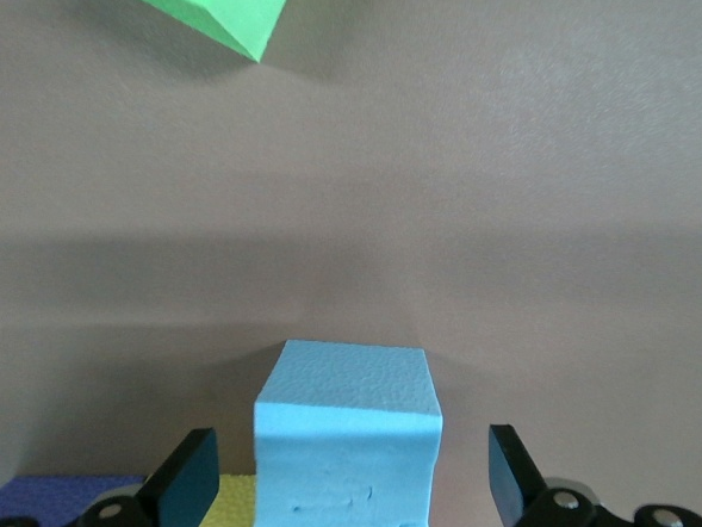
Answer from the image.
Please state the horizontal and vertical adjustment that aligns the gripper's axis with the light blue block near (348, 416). 0 mm to the left, 18 mm up
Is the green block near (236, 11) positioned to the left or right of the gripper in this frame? left
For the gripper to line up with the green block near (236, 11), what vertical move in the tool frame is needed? 137 mm up
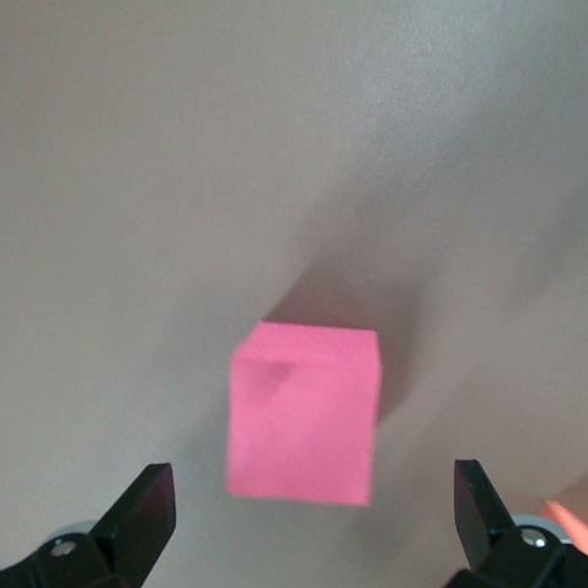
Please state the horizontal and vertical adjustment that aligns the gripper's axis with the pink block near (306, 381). 4 mm to the left, 24 mm up
